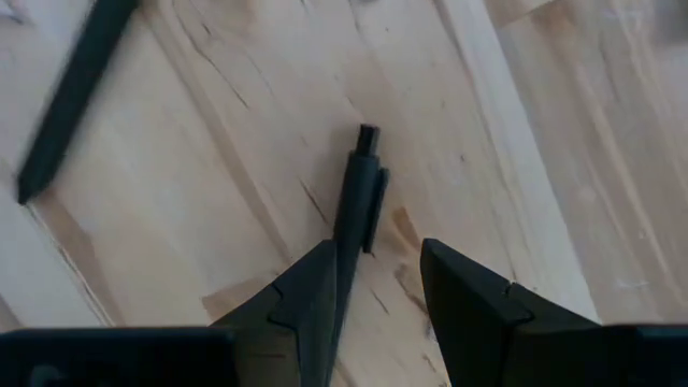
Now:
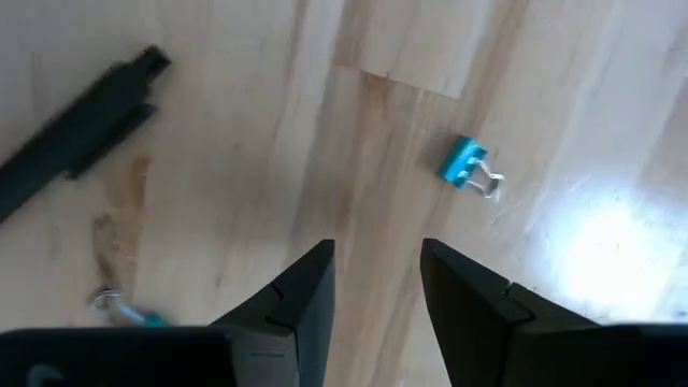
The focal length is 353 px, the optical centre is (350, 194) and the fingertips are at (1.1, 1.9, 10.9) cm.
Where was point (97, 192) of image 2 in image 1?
[385, 251]
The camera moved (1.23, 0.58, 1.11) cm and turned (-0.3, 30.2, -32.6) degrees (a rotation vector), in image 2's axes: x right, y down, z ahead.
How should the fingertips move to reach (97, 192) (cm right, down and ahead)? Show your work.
Same point in image 1: (385, 251)
Lens distortion: small
Corrected for the turn = (385, 251) rotated by (0.3, -30.2, 32.6) degrees = (158, 210)
Shift in x = 158 - 97 = 61 px
Pixels from centre = 158 - 350 = -192 px
Depth = (focal length · move right - pixels from centre · move ahead) / shift = (353 · 1.23 - (-192) · 1.11) / 61 = (434.19 - (-213.12)) / 61 = 647.31 / 61 = 10.6 cm
Right of the camera = (x - centre x) · depth / focal length = (97 - 350) · 10.6 / 353 = -7.6 cm
Down from the camera = (y - centre y) · depth / focal length = (192 - 194) · 10.6 / 353 = -0.1 cm
Offset = (right, down, depth) - fingertips = (-7.6, -0.1, 10.6) - (1.1, 1.9, 10.9) = (-8.7, -2.0, -0.3) cm
Is that point where the fingertips would close? no
